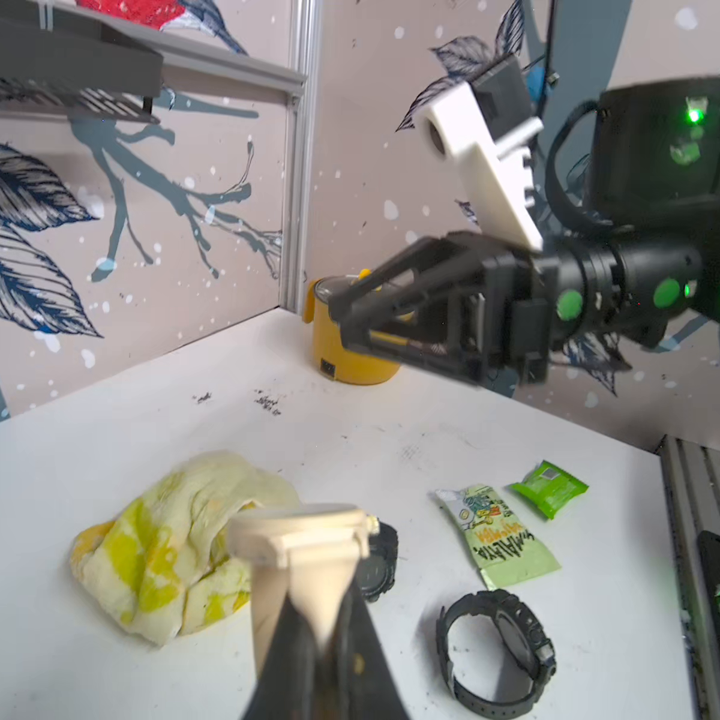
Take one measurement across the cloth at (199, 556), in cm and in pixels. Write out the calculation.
Actual size ≈ 12.1 cm
Edge pixels: (153, 486), (236, 610)
Size in pixels = sqrt((236 - 153)^2 + (610 - 486)^2) = 149 px
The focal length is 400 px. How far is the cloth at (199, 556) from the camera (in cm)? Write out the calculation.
Depth = focal length * actual size / size in pixels = 400 * 12.1 / 149 = 32.5 cm
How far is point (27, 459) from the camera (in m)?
0.45
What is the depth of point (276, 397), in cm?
60.8
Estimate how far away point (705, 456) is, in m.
0.59
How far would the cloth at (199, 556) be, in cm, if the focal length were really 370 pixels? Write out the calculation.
Depth = focal length * actual size / size in pixels = 370 * 12.1 / 149 = 30.0 cm
